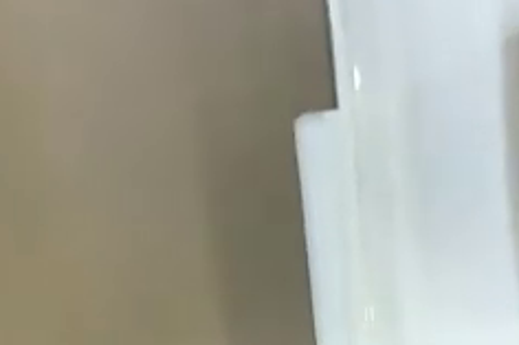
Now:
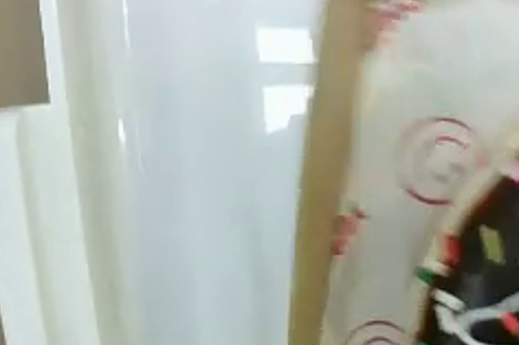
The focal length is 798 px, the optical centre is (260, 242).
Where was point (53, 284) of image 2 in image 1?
[334, 212]
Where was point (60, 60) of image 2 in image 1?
[342, 85]
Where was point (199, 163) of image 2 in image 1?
[402, 140]
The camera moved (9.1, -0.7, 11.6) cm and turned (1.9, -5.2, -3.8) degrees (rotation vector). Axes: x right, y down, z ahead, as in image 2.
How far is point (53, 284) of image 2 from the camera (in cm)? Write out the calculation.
Match in image 1: (334, 212)
Lens distortion: small
Corrected for the turn = (334, 212) rotated by (-1.9, 5.2, 3.8) degrees = (409, 246)
Shift in x = 409 - 53 = 356 px
Pixels from centre = 409 - 260 = 149 px
Depth = (focal length * move right - pixels from centre * move ahead) / shift = (798 * 9.1 - 149 * 11.6) / 356 = (7261.8 - 1728.4) / 356 = 5533.4 / 356 = 15.5 cm
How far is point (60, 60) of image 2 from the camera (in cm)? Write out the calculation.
Match in image 1: (342, 85)
Lens distortion: too large to triangulate
Depth by eye: about 14.2 cm
